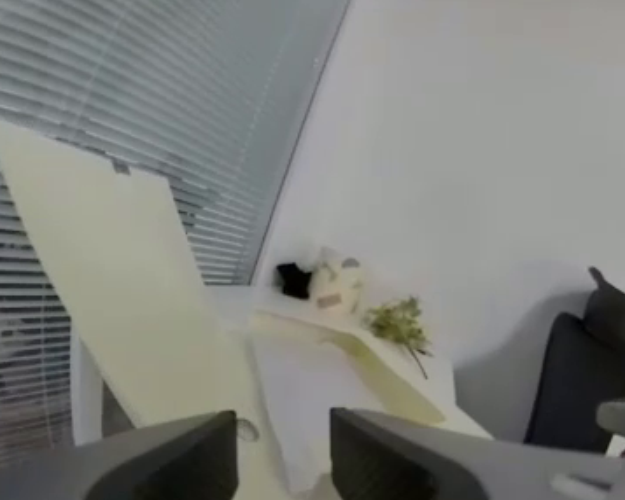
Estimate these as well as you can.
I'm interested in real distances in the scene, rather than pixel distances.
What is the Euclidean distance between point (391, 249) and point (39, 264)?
Around 911 millimeters

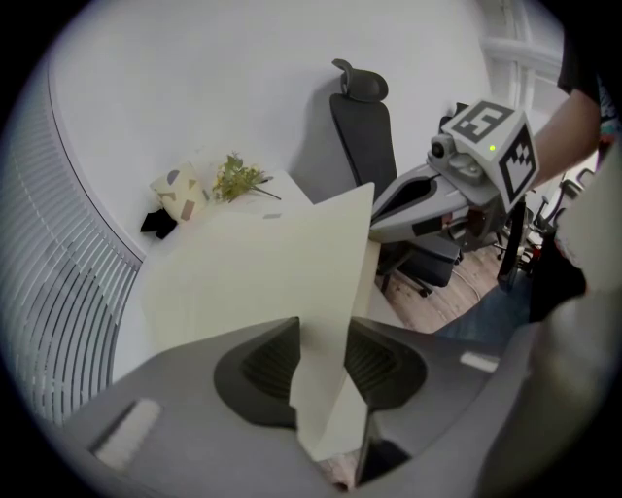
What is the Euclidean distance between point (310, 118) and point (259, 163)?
Around 301 millimeters

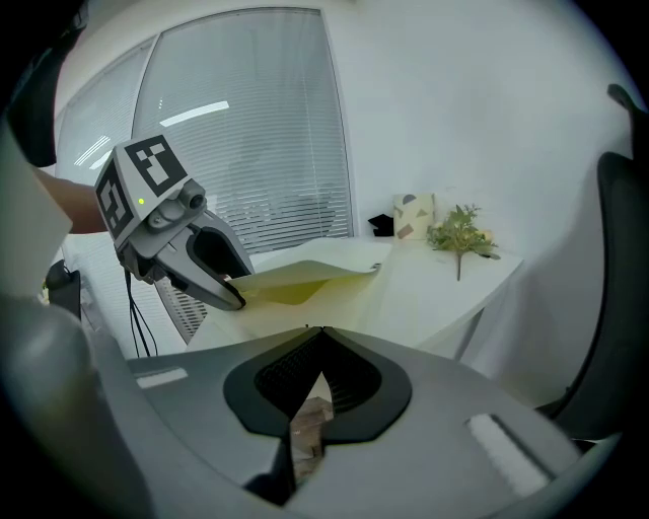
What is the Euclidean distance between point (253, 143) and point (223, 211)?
Around 326 millimeters

